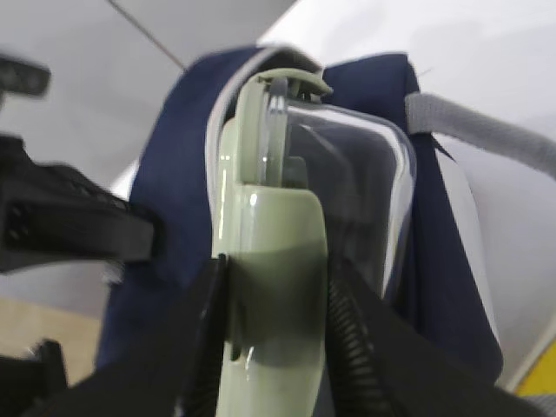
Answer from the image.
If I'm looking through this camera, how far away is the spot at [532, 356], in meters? It's 0.286 meters away.
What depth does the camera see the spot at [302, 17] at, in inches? Maybe 23.7 inches.
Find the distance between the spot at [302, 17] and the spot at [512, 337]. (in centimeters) About 47.9 centimeters apart.
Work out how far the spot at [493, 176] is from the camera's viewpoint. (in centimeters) It's 35.9 centimeters away.
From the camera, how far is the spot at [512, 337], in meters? Approximately 0.299 meters.
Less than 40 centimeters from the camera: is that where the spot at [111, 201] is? Yep
